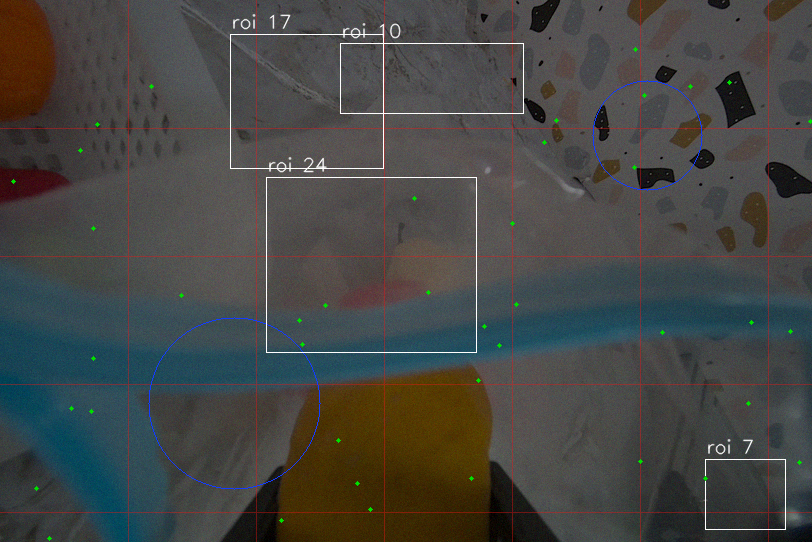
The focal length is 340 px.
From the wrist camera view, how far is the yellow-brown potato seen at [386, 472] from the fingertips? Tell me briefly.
Distance is 29 millimeters.
